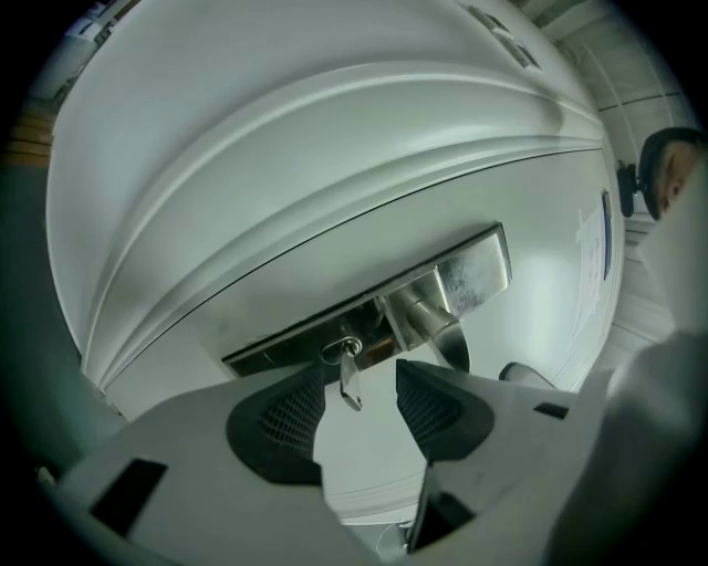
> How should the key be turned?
Grip its flat head firmly between both finger pads and twist gently without bending it.
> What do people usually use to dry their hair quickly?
A hair dryer
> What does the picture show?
A fisheye view of a gripper with dark textured finger pads reaching toward a key in the lock of a pale door with a shiny metal handle plate.
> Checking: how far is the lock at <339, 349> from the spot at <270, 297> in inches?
2.9
